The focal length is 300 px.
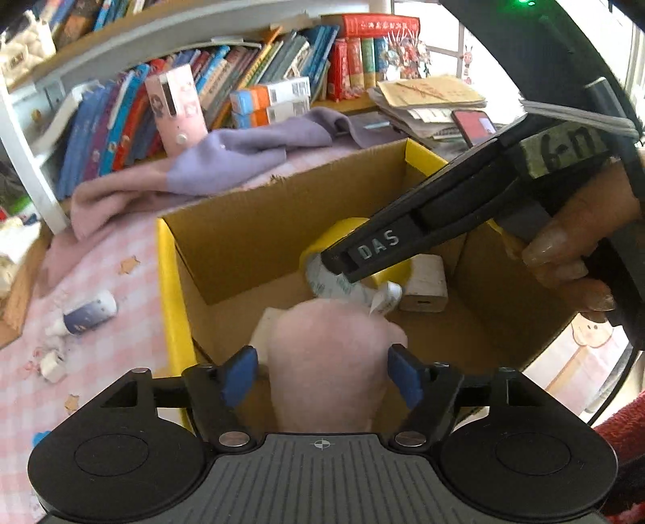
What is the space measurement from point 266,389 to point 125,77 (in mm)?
570

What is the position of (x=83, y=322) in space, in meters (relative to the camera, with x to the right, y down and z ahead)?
(-0.284, 0.052, 0.267)

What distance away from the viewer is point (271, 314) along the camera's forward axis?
249 mm

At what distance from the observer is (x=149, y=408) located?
2.61 inches

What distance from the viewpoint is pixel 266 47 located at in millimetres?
442

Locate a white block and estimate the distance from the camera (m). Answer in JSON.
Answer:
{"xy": [425, 284], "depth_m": 0.263}

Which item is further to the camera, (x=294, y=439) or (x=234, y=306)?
(x=234, y=306)

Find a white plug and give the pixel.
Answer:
(53, 365)

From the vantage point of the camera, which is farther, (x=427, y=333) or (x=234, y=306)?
(x=234, y=306)

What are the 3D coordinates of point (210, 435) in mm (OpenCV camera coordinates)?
(-27, 37, 60)

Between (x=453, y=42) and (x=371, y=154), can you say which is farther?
(x=453, y=42)

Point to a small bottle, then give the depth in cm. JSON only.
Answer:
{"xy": [87, 315], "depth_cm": 26.8}

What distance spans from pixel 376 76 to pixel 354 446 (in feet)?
2.548

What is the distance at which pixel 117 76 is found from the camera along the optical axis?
0.360 m

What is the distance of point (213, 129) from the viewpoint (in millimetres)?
505

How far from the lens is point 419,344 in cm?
25.6

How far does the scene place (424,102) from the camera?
1.404ft

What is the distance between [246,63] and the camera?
1.500 ft

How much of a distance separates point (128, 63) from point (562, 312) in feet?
2.726

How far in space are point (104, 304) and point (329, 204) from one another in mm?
275
